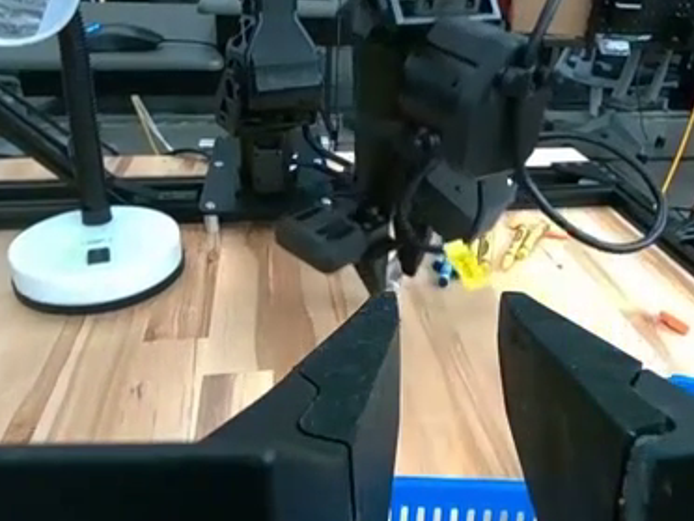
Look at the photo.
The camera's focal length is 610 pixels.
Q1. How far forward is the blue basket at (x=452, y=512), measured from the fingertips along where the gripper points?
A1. Approximately 3.9 inches.

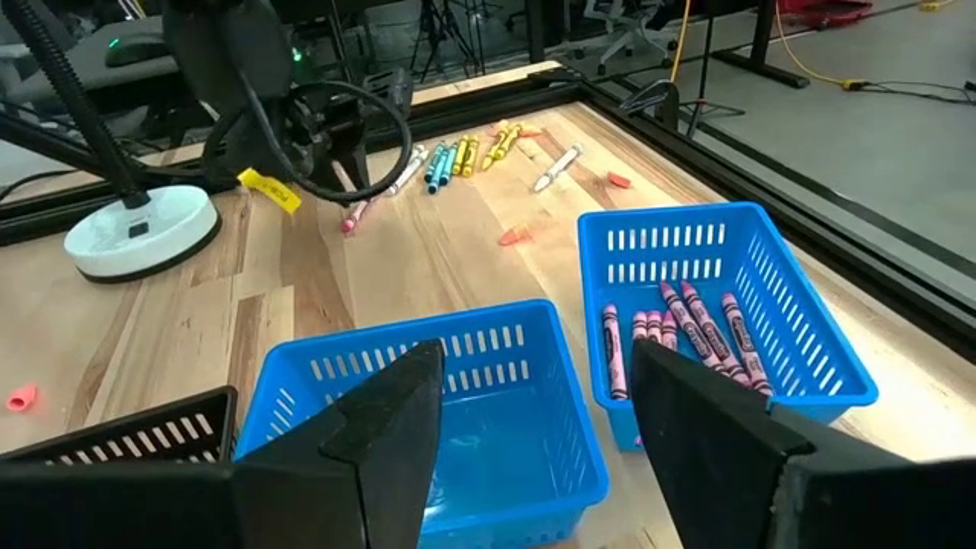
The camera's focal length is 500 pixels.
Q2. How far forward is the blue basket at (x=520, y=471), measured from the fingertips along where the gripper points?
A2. Approximately 4.0 inches.

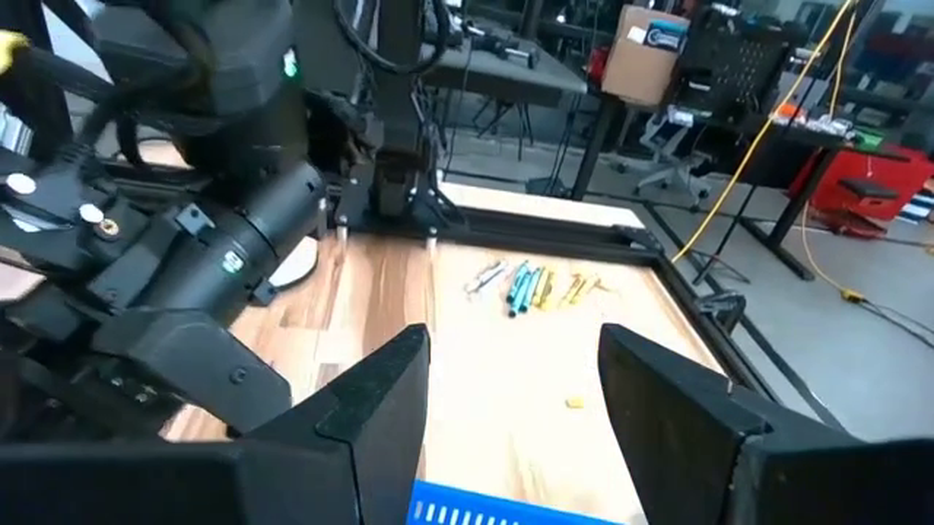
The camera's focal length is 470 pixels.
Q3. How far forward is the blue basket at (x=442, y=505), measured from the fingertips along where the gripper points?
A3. Approximately 4.2 inches.

